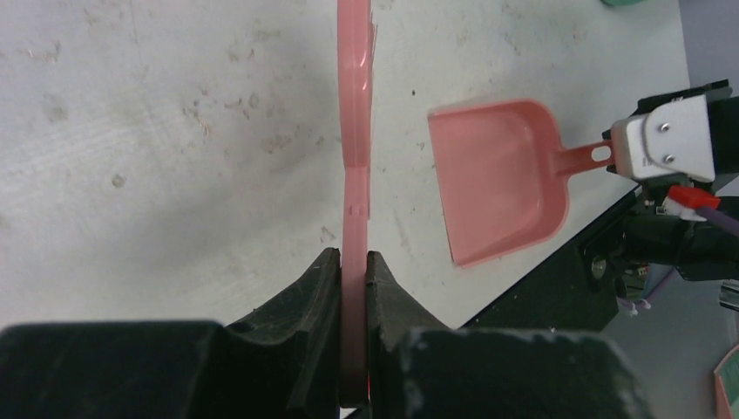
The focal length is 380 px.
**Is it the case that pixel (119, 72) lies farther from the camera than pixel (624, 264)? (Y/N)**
N.

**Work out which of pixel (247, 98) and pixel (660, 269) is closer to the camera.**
Pixel (247, 98).

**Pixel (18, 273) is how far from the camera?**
20.7cm.

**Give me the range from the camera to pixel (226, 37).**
25.1cm.

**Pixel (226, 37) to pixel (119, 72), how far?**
6.9cm.

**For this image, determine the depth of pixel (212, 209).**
25.4cm.

